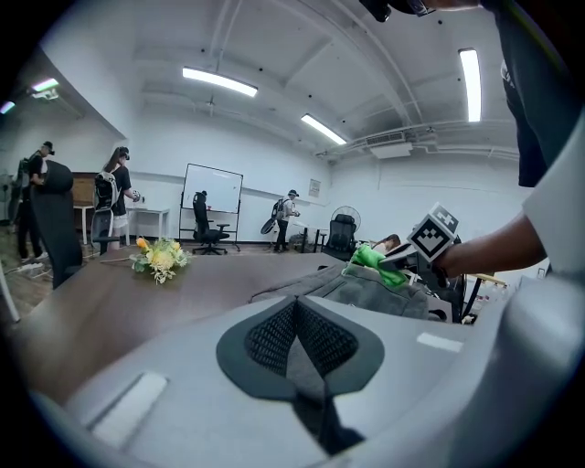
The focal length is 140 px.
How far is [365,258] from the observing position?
0.328 metres

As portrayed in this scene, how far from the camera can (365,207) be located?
3448mm

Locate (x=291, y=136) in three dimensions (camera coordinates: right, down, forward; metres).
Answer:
(-0.084, -2.373, 3.106)

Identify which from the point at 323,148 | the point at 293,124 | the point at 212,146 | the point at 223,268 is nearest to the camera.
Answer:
the point at 223,268

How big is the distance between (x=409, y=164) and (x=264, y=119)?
11.598 ft

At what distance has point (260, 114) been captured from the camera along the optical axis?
2498mm

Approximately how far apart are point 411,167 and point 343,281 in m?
3.666

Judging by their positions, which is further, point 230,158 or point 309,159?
point 309,159

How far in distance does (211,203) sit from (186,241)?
1081mm

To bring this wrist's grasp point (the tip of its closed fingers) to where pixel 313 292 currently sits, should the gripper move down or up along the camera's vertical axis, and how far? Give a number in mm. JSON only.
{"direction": "down", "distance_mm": 110}

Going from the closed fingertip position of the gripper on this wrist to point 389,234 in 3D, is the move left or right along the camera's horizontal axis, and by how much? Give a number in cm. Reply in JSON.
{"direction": "right", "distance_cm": 225.9}

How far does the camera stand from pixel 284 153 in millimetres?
3447

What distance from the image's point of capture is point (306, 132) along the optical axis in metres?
3.121

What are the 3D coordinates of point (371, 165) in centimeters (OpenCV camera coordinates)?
(211.3, -175.5, 328.6)

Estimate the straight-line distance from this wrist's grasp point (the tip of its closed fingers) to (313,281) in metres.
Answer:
0.291

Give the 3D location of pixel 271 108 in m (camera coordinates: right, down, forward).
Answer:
(-0.498, -2.588, 2.339)

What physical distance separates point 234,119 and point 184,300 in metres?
3.788

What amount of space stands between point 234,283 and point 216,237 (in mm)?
2050

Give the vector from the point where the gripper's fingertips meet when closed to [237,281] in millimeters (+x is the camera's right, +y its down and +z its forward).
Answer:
(-194, 114, 303)

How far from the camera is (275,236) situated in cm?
382.2

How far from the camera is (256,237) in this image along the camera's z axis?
3514mm

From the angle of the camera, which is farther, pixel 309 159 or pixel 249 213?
pixel 309 159

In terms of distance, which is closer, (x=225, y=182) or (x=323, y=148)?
(x=225, y=182)

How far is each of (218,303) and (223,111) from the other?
360.0cm

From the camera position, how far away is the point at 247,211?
3.262 metres

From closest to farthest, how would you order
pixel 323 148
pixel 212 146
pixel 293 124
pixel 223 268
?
pixel 223 268 < pixel 212 146 < pixel 293 124 < pixel 323 148

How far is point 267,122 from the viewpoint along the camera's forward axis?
265.4 cm
